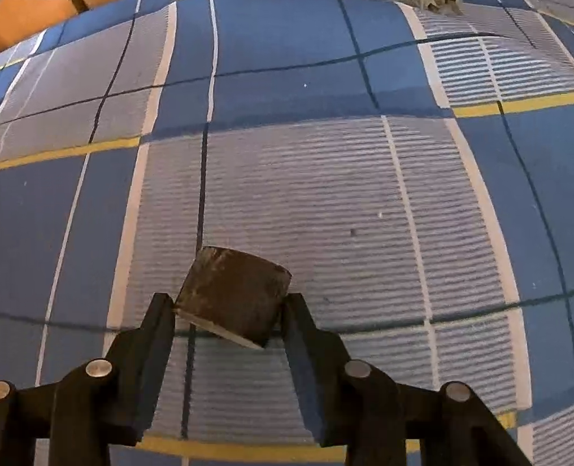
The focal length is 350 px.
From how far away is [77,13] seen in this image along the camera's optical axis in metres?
0.287

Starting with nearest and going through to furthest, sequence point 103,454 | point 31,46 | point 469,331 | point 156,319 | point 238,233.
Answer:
point 103,454
point 156,319
point 469,331
point 238,233
point 31,46

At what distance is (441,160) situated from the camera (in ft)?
0.517

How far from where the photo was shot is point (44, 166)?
0.179 m

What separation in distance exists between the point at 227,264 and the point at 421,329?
7.9cm

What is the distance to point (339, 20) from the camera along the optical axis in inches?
7.37

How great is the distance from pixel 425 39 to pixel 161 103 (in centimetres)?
16.5

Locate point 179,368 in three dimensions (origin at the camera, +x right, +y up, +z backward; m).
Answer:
(-0.040, -0.054, -0.125)

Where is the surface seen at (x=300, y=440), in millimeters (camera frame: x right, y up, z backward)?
(8, -75, -109)

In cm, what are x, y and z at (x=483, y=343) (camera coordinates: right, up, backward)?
(8.0, -4.4, -11.8)

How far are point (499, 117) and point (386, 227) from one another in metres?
0.103

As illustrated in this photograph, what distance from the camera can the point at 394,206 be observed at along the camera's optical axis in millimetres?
149

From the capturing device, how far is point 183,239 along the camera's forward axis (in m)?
0.150

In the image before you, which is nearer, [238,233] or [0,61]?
[238,233]

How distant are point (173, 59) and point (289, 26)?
0.275 feet

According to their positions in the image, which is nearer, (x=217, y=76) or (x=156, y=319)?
(x=156, y=319)

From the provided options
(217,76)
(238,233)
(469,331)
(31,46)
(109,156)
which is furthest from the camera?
(31,46)

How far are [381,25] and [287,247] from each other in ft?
0.484

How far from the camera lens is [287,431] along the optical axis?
111 mm

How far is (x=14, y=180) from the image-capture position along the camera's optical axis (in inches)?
6.92

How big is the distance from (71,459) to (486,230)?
16.5 centimetres

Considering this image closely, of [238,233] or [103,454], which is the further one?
[238,233]

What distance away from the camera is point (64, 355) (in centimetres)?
12.7
